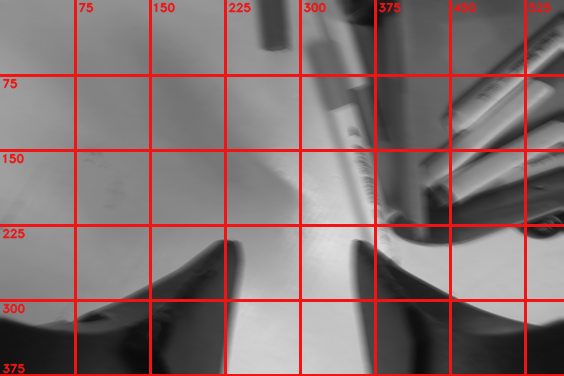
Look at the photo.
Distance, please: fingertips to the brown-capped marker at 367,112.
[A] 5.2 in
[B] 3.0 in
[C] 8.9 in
B
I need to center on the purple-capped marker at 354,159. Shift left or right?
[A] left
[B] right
B
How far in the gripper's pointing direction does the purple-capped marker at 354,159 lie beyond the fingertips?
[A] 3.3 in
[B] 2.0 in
B
